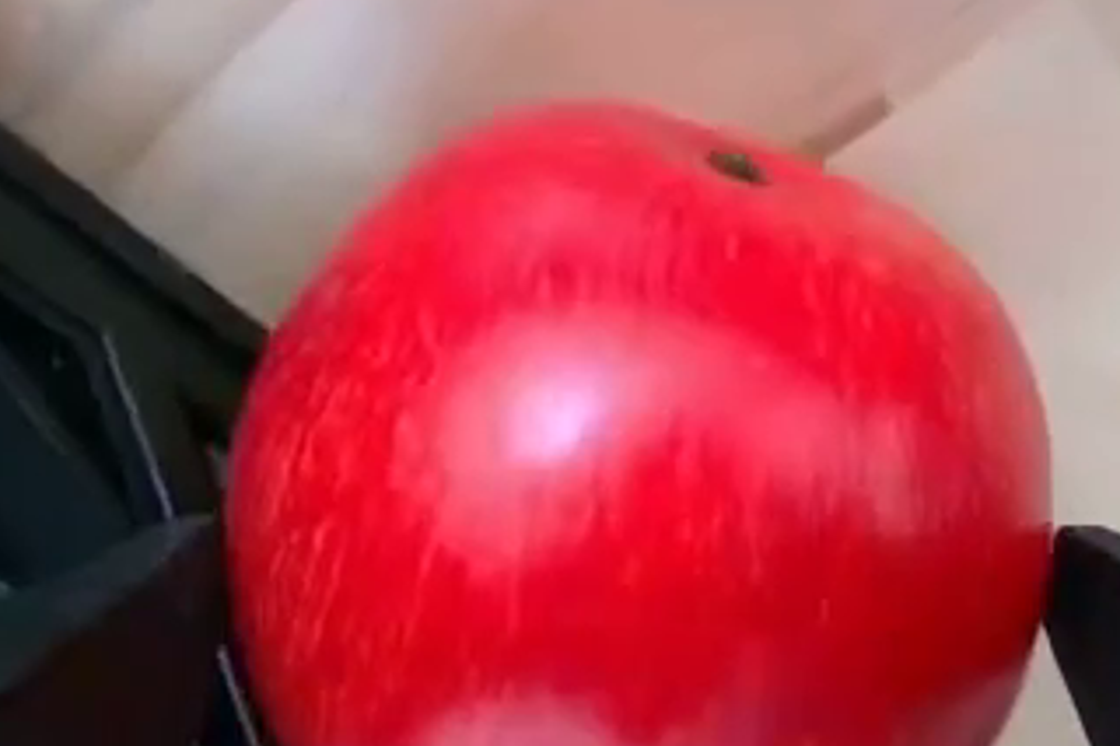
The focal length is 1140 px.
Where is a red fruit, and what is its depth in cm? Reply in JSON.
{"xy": [638, 464], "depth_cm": 9.1}
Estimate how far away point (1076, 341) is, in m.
0.167
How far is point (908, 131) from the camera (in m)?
0.148
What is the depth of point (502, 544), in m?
0.093
